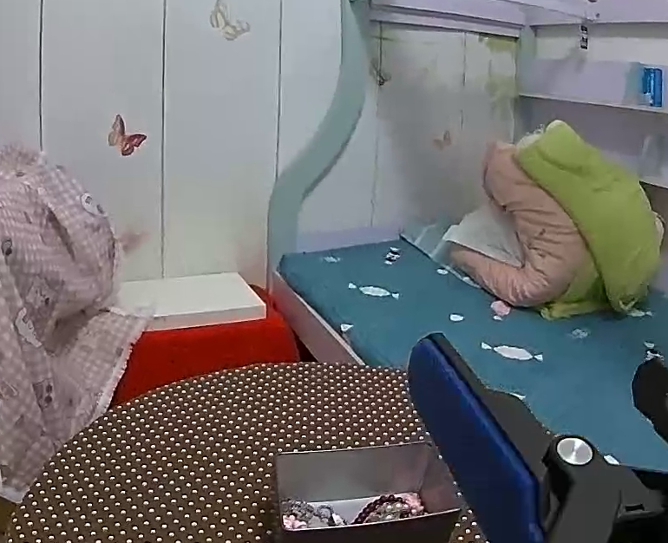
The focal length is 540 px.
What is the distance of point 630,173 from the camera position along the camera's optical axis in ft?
5.037

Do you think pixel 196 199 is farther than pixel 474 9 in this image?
No

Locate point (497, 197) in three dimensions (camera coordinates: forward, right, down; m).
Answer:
(1.725, 0.557, -0.227)

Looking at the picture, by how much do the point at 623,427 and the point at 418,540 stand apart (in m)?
0.859

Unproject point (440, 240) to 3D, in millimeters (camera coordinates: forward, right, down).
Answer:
(1974, 401, -105)

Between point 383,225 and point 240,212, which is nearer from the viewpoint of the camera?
point 240,212

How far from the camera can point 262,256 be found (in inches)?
75.15

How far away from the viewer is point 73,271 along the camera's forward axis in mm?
1255

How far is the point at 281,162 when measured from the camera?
181.9 cm

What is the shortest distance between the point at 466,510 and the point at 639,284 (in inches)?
51.81

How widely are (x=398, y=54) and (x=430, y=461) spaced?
5.589ft

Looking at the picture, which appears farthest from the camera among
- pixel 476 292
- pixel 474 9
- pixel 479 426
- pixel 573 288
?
pixel 474 9

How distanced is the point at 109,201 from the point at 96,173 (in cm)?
10.5

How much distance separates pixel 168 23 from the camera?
4.894 feet

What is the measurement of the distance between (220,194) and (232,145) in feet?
0.568

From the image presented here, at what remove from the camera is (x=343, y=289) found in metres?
1.680

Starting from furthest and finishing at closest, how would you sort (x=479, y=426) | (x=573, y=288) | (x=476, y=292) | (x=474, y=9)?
(x=474, y=9)
(x=476, y=292)
(x=573, y=288)
(x=479, y=426)

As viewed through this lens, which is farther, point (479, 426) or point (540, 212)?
point (540, 212)

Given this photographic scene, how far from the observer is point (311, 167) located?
1.856m

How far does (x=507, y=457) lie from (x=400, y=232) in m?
2.063

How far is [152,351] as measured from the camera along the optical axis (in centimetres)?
146.1

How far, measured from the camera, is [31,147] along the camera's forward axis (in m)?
1.428

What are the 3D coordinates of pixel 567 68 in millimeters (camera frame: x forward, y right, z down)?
(1925, 1002, -762)
